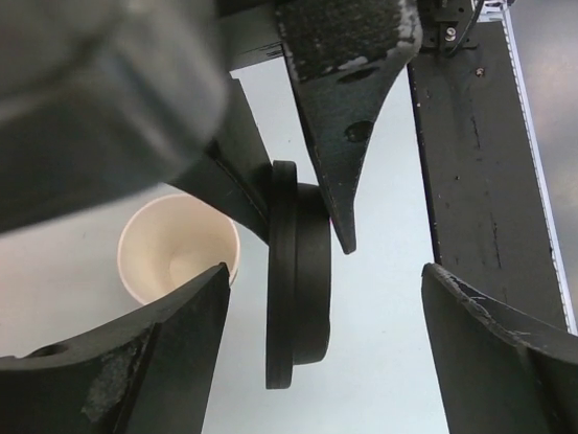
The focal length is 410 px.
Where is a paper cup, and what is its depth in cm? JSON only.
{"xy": [177, 236], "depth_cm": 36.8}
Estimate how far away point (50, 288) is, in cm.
36.9
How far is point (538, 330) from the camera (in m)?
0.087
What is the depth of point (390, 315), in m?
0.389
